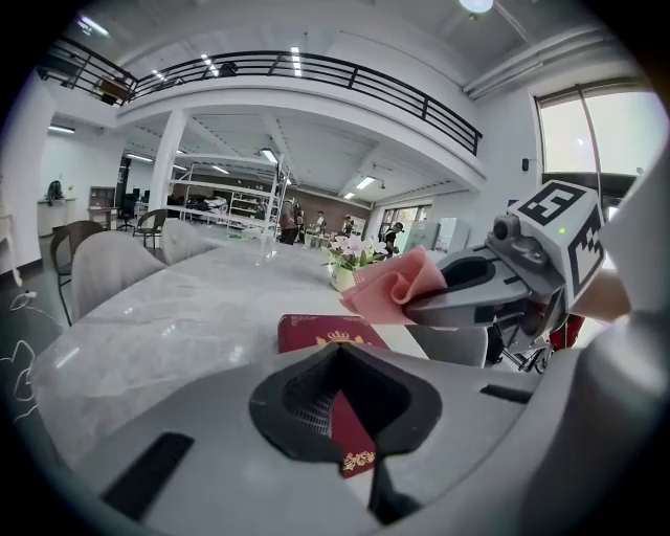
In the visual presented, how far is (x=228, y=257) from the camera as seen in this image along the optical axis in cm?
53.9

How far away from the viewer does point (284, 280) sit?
1.601 ft

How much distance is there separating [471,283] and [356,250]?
361mm

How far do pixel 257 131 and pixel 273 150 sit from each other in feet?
2.315

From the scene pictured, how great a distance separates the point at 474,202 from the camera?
2260 mm

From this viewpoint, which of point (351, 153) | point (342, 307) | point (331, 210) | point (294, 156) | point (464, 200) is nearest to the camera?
point (342, 307)

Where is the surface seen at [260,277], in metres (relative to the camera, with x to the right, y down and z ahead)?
(-0.232, 0.036, 0.453)

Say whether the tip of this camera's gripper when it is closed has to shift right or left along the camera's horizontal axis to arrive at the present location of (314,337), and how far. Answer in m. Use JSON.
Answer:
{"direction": "left", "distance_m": 0.040}

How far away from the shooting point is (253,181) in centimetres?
434.0

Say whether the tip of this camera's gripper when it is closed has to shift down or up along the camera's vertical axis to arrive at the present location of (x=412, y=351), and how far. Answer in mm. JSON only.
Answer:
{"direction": "down", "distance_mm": 134}

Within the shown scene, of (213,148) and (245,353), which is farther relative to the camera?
(213,148)

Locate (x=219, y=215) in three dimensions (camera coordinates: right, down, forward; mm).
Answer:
(-1635, -713, 1858)

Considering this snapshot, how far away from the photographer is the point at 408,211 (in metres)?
4.279

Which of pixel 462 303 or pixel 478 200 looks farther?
pixel 478 200

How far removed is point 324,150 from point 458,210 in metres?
3.166

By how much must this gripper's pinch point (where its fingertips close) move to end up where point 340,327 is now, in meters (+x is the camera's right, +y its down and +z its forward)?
(-0.001, 0.050, 0.146)

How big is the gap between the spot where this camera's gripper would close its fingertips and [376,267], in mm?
64

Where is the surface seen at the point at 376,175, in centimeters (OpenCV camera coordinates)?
(103.4, -236.3, 371.7)

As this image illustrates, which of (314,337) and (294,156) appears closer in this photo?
(314,337)

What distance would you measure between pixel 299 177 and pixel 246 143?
1.836 m

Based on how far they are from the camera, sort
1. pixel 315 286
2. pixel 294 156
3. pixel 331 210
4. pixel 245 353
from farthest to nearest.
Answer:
1. pixel 331 210
2. pixel 294 156
3. pixel 315 286
4. pixel 245 353

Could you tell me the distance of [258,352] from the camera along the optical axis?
0.207 metres

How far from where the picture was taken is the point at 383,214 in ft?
15.200

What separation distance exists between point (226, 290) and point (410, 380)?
404mm

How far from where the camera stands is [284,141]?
9.420ft

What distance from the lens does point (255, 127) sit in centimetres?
239.9

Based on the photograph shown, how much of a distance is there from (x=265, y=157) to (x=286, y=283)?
4.204 metres
